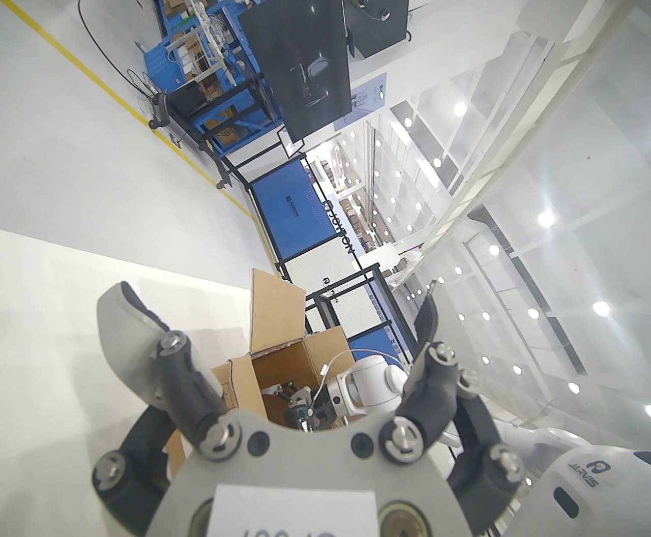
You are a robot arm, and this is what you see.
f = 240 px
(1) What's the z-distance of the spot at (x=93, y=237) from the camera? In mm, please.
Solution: 1060 millimetres.
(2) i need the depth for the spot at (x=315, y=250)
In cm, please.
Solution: 375.8 centimetres.
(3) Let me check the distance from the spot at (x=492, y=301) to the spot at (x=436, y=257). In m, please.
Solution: 1.823 metres.
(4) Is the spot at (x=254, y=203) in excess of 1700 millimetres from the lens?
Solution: Yes.
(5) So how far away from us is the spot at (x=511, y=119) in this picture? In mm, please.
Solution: 3317 millimetres.
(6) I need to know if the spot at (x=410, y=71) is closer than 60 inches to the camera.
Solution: No.
